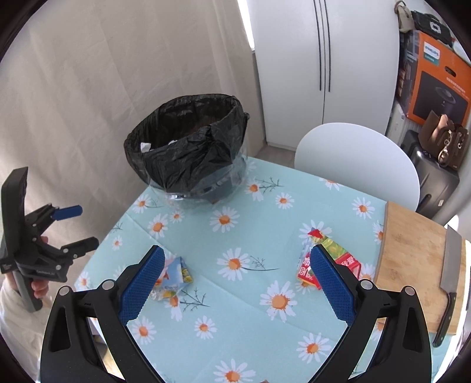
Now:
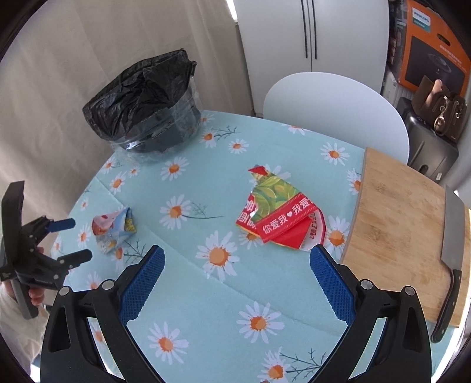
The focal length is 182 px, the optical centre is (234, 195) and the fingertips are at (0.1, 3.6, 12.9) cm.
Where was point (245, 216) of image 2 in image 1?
[303, 270]
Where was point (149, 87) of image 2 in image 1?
[215, 146]
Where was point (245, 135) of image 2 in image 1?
[288, 189]
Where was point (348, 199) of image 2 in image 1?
[374, 249]
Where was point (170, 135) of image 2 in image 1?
[223, 188]
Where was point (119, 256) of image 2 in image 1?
[174, 304]
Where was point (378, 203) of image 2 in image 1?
[396, 250]
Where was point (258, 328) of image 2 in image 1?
[312, 351]
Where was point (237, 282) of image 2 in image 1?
[296, 320]
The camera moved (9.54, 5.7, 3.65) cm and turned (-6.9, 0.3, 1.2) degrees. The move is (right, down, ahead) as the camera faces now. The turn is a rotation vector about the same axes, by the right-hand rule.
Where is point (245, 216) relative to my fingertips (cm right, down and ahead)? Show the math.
Match in image 1: (303, 270)
Lens distortion: too large to triangulate
Depth ≈ 22.8 cm
Right of the camera = (x - centre x) · depth / focal length = (245 - 234) · 22.8 / 182 = 1.4 cm
Down from the camera = (y - centre y) · depth / focal length = (216 - 195) · 22.8 / 182 = 2.6 cm
Offset = (right, down, depth) - fingertips = (1.4, 2.6, 22.8) - (0.1, 3.6, 12.9) = (1.3, -1.0, 9.9) cm
Is that point where the fingertips would close? no
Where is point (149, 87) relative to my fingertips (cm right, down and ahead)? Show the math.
Match in image 1: (215, 146)
Lens distortion: too large to triangulate
Depth ≈ 21.1 cm
Right of the camera ≈ -12.6 cm
Down from the camera ≈ -15.9 cm
Offset = (right, down, depth) - fingertips = (-12.6, -15.9, 21.1) - (0.1, 3.6, 12.9) = (-12.7, -19.5, 8.2) cm
Is that point where the fingertips would close? no
